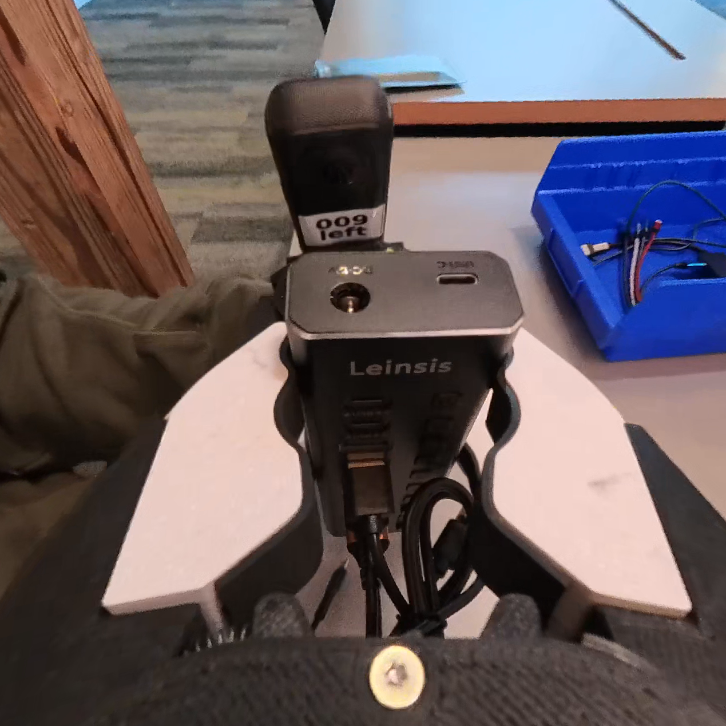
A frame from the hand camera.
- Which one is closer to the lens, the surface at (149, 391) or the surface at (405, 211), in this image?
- The surface at (149, 391).
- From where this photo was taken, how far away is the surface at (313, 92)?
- 0.157 metres.
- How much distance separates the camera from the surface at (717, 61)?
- 0.689 metres.
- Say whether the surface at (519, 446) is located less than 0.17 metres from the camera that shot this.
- Yes.
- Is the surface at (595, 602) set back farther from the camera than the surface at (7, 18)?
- No.
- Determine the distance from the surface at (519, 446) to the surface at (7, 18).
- 0.763 metres.
